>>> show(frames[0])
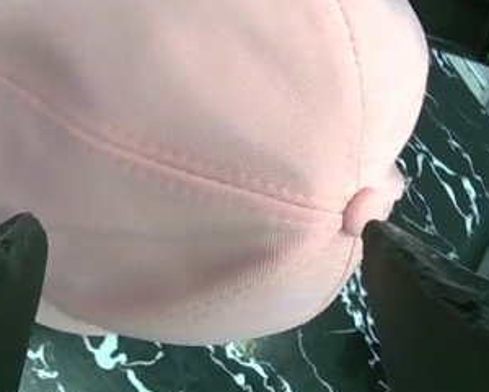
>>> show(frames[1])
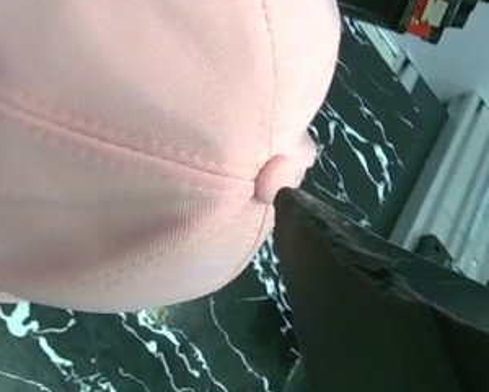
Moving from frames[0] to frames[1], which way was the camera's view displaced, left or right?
right
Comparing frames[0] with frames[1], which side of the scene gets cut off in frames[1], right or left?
left
